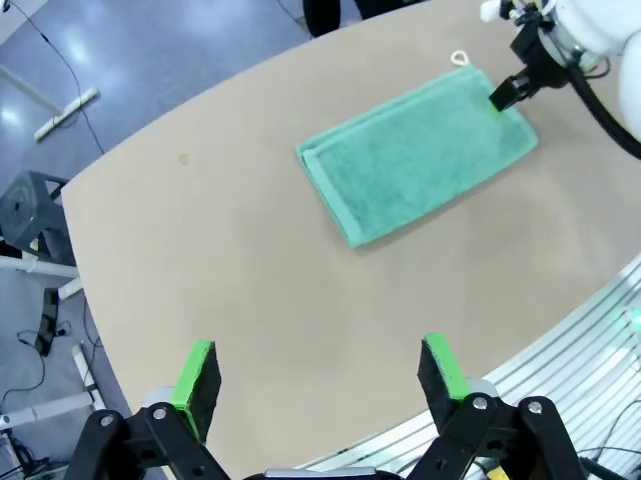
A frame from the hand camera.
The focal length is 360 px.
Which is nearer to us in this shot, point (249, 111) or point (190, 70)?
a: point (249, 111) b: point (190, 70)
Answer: a
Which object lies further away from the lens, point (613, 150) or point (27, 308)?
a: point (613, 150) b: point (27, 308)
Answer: b
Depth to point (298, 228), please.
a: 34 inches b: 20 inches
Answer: b
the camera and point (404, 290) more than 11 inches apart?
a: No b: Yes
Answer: b
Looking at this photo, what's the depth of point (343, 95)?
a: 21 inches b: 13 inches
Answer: a
